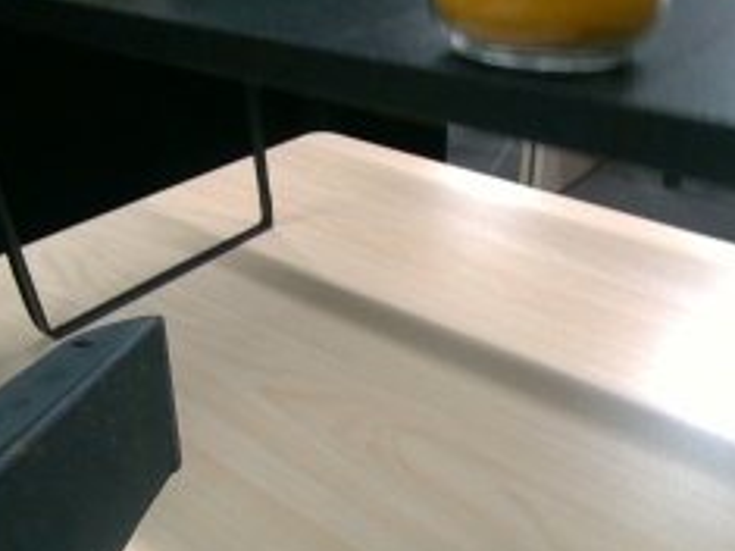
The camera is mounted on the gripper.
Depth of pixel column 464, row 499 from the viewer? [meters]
0.283 m.

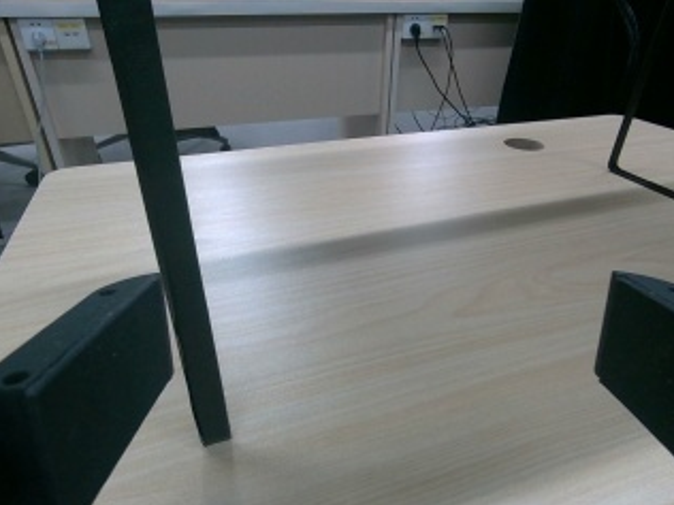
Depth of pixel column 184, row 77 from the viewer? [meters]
1.475 m.

